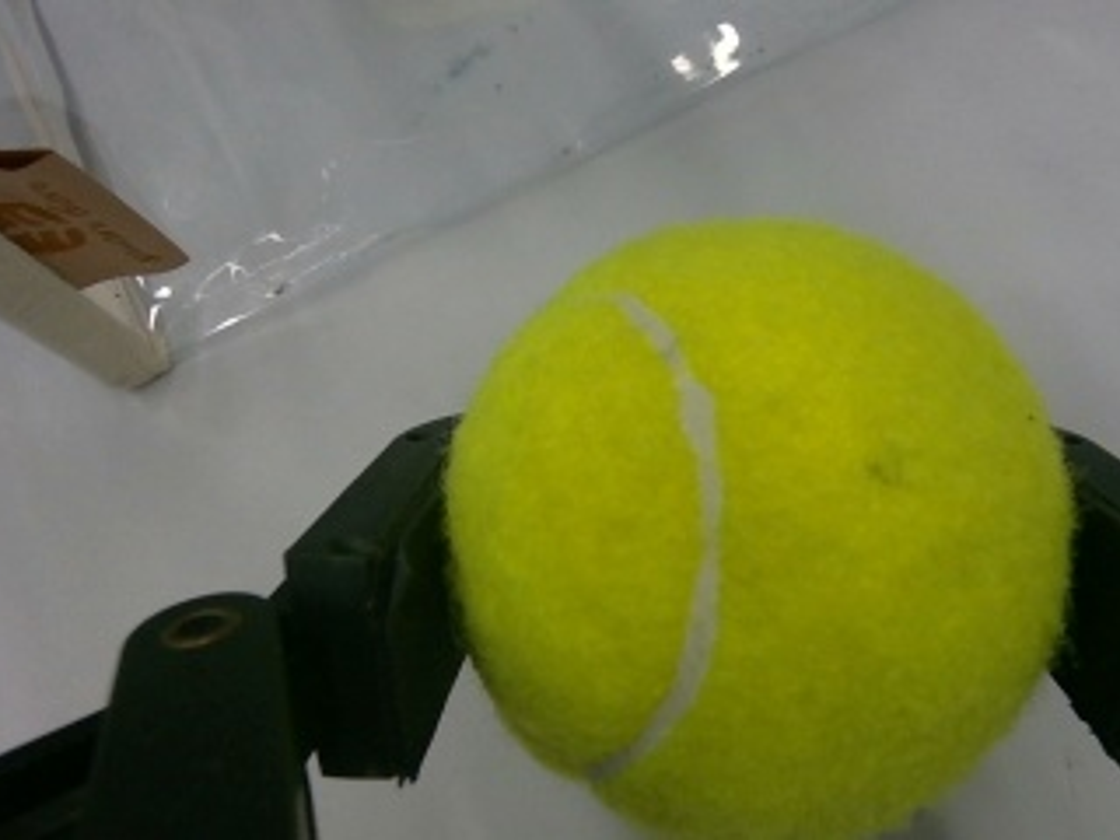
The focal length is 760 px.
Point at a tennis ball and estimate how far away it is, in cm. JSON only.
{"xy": [757, 481], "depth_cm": 6.1}
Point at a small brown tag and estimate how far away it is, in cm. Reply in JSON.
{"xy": [29, 194], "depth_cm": 10.2}
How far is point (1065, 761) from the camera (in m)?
0.115
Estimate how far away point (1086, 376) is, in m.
0.134
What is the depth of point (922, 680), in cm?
6.1
